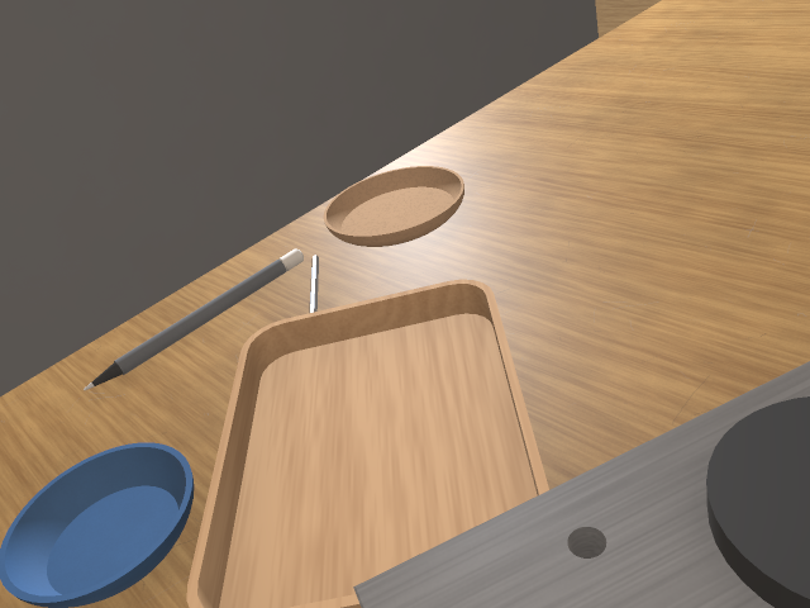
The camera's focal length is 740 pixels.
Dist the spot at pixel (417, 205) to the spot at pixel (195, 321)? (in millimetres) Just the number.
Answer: 150
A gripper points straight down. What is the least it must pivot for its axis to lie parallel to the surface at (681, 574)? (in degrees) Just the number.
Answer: 90
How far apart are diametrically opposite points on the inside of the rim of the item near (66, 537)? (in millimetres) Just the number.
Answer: 68
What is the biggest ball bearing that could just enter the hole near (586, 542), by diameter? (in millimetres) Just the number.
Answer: 8
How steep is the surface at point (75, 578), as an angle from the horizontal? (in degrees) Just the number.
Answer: 0
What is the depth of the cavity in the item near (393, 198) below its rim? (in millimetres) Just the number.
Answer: 11
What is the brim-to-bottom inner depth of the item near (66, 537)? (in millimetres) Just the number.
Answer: 14
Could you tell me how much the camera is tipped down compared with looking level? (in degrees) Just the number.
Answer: 32
